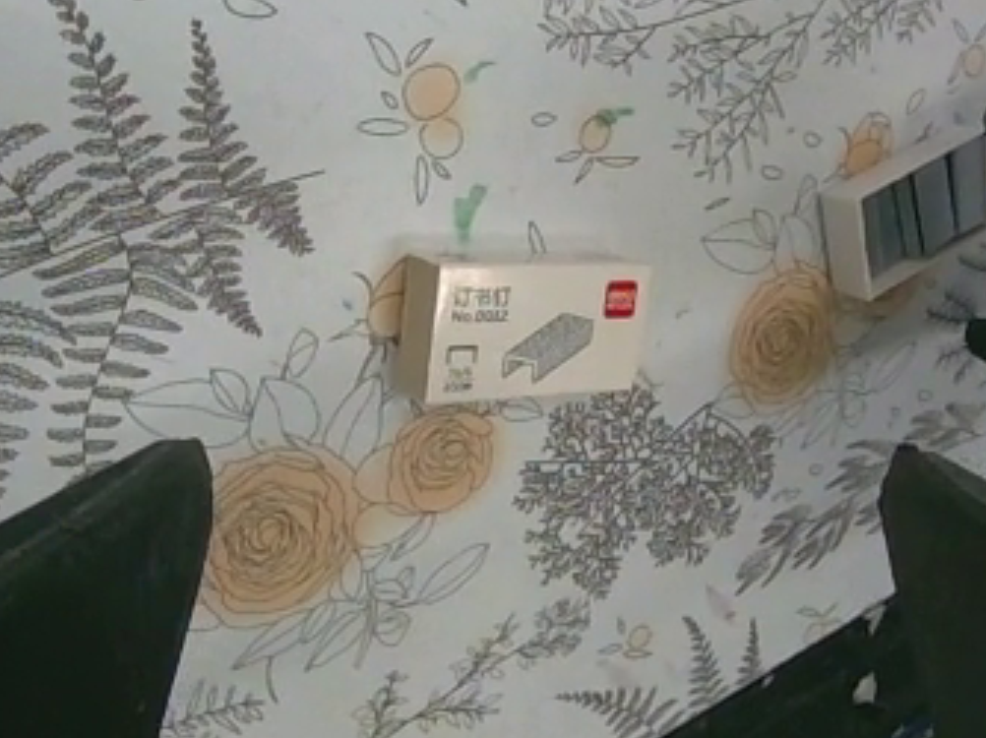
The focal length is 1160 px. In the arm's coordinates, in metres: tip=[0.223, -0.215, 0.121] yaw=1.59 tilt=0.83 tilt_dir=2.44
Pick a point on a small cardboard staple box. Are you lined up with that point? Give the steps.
Small cardboard staple box: pixel (500, 323)
Going straight down, the gripper lands at: (252, 304)
Gap right in the image ≈ 0.047 m
Gap up in the image ≈ -0.008 m
Image right, in the arm's axes = (cos(yaw), sin(yaw)) = (cos(1.59), sin(1.59)) = (-0.019, 1.000)
Image up, in the arm's axes = (-sin(yaw), cos(yaw)) = (-1.000, -0.019)
Move = gap right × image right + gap up × image up = 0.047 × (-0.019, 1.000) + (-0.008) × (-1.000, -0.019) = (0.007, 0.047) m
New position = tip + move = (0.223, -0.215) + (0.007, 0.047) = (0.230, -0.168) m
Distance to move = √(0.007² + 0.047²) = 0.048 m
Lined up (within 0.02 m)? 0.048 ≥ 0.02, so no
